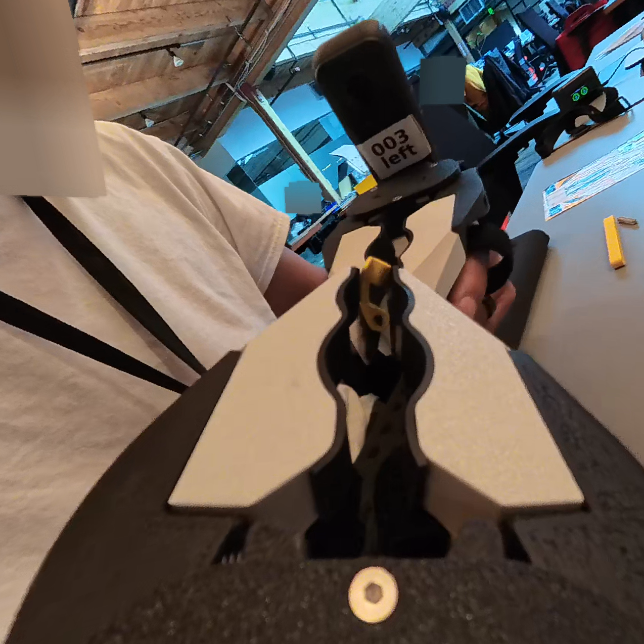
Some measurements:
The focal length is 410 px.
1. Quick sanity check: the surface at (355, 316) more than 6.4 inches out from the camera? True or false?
False.
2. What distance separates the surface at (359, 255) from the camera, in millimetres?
197 millimetres.
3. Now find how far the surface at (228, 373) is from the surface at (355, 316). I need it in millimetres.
49 millimetres.
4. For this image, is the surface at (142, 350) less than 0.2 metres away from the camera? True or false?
False.
